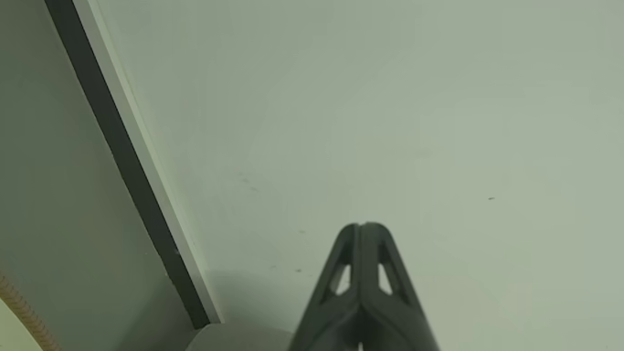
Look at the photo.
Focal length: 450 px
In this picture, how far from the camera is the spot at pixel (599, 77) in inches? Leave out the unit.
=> 21.4
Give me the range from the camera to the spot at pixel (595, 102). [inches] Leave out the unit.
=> 21.9
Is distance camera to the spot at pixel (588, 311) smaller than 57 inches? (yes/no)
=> Yes
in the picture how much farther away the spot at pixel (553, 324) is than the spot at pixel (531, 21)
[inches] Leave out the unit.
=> 6.4
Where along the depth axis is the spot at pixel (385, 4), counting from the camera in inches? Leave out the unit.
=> 21.6
